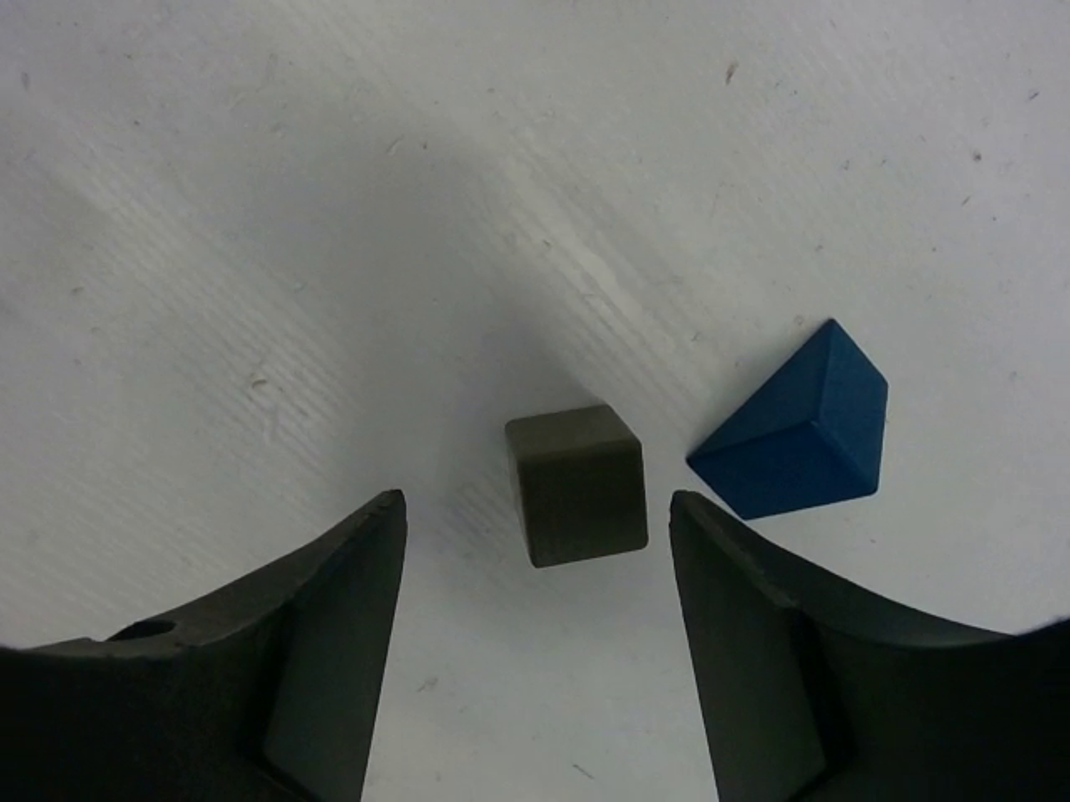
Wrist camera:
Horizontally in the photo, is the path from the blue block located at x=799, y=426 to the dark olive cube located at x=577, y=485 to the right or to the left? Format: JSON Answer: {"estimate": "left"}
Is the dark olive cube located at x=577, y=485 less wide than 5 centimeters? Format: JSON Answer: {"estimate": true}
